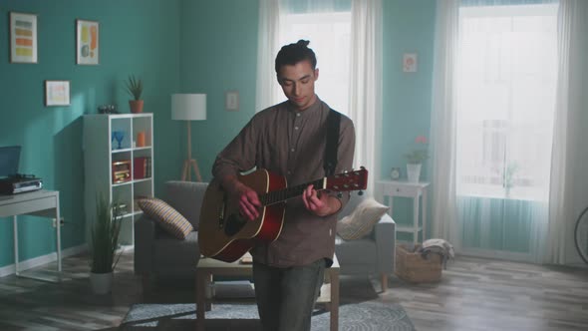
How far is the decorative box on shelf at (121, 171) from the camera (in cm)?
623.4
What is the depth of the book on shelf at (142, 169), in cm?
655.1
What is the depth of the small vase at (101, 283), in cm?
482.8
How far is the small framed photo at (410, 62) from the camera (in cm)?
648.4
